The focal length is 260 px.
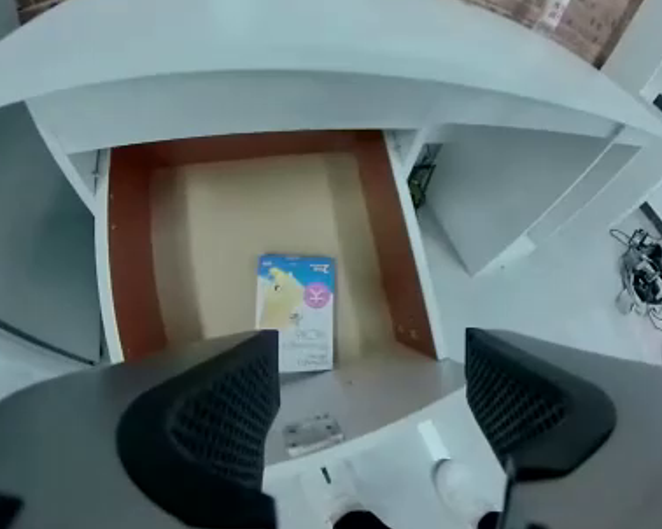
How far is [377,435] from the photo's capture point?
0.636 feet

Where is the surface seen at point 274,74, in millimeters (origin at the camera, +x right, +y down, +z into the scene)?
(-32, -91, 109)

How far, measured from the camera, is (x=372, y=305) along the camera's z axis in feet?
1.174

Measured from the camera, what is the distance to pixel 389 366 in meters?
0.297

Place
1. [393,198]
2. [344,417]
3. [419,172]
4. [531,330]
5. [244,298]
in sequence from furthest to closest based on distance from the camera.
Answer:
1. [419,172]
2. [531,330]
3. [244,298]
4. [393,198]
5. [344,417]

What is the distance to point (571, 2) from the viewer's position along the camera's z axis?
44.6cm

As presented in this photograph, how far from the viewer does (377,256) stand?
358 mm

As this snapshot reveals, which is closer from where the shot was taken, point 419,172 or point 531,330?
point 531,330

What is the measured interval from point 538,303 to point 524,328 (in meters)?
0.155

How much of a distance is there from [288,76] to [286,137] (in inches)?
8.30

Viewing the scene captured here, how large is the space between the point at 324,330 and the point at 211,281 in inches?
5.93

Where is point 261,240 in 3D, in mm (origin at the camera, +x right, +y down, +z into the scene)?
(-88, -28, 339)

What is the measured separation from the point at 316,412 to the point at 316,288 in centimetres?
14.2

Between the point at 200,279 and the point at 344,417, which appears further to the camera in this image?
the point at 200,279

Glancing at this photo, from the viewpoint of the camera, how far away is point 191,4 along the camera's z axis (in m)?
0.126

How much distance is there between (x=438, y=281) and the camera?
0.955 meters

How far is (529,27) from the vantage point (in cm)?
55.3

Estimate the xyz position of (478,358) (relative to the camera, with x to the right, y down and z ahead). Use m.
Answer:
(0.047, 0.033, 0.079)

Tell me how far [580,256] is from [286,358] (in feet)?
5.143

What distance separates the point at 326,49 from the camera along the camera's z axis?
114 millimetres

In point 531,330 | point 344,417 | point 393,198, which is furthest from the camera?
point 531,330

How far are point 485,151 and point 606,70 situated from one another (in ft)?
3.585

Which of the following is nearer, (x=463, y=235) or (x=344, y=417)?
(x=344, y=417)
